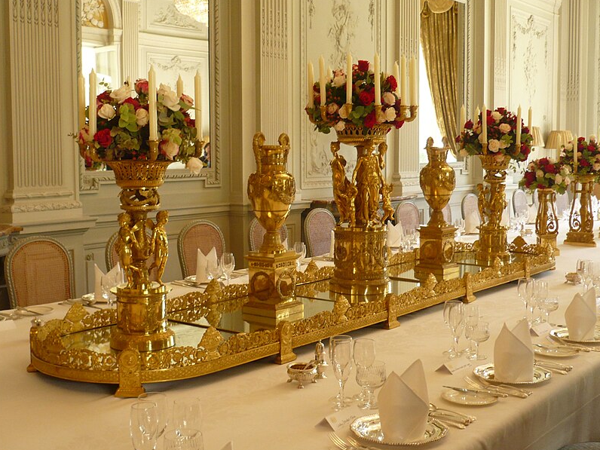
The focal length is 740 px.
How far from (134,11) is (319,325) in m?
3.69

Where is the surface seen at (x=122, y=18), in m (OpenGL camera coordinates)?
(-1.25, 1.46, -5.21)

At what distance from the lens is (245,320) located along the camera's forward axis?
2.50m

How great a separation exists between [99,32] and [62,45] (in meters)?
0.40

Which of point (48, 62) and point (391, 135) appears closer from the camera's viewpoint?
point (48, 62)

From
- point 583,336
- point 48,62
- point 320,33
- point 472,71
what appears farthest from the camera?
point 472,71

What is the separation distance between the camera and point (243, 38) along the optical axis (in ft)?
19.3

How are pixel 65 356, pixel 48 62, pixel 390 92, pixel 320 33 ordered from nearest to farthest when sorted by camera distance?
pixel 65 356 < pixel 390 92 < pixel 48 62 < pixel 320 33

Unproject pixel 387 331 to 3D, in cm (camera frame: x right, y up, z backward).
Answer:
(31, -37, -260)

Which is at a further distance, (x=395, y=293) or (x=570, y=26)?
(x=570, y=26)

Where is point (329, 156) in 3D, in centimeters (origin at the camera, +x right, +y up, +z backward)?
(28, 64, -690)

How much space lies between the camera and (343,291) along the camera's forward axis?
115 inches

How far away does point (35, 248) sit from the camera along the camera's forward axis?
3341 millimetres

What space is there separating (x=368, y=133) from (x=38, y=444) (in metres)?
1.77

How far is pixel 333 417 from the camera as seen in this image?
5.63 feet

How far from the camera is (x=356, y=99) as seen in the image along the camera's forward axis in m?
2.88

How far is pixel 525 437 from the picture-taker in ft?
6.03

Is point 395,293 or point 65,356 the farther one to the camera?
point 395,293

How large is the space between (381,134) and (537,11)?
26.8ft

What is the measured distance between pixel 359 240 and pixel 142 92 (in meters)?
1.21

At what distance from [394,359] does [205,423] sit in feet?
2.35

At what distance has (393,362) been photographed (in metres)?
2.20

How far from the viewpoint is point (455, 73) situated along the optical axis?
9.00 m
